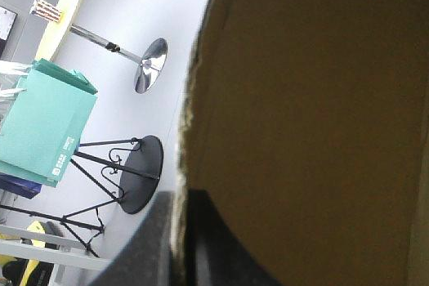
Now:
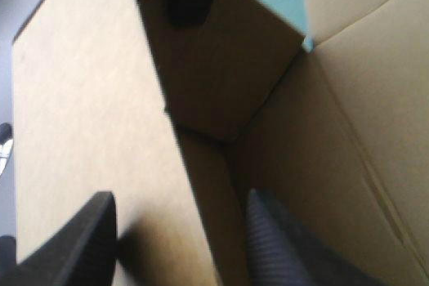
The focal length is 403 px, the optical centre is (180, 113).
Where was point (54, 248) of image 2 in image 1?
on the gripper
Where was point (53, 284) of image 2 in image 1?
on the gripper
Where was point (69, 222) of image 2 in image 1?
on the gripper
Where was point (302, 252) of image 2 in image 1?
on the gripper
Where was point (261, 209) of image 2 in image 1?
on the gripper
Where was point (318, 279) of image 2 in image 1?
on the gripper
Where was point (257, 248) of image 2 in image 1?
on the gripper
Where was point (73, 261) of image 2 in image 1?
on the gripper
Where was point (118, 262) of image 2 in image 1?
on the gripper
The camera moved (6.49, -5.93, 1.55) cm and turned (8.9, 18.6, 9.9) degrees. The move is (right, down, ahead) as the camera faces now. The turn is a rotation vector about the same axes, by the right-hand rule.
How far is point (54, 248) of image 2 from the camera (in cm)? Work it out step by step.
In image 1: it moves with the camera, so can't triangulate
Estimated depth ≈ 8.4 cm
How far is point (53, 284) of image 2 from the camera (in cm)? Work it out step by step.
In image 1: it moves with the camera, so can't triangulate
Estimated depth ≈ 7.1 cm
